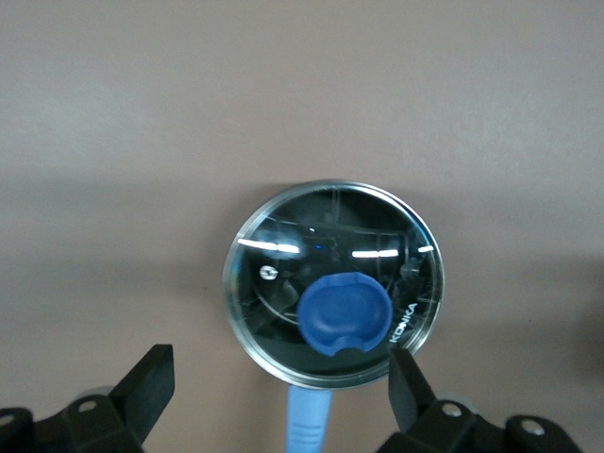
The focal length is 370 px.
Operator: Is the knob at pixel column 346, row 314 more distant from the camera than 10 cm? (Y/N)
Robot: Y
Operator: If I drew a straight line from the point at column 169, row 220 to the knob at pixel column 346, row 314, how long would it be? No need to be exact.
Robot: Roughly 21 cm
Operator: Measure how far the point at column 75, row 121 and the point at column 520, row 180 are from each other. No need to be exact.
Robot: Roughly 43 cm
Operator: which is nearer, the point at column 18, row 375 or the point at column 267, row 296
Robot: The point at column 267, row 296
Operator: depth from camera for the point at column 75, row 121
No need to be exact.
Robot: Roughly 34 cm
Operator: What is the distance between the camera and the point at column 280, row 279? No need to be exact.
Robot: Roughly 30 cm
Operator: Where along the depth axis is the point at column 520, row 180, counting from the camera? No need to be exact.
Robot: Roughly 36 cm
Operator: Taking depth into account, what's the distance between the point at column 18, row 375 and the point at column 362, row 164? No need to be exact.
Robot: Roughly 41 cm
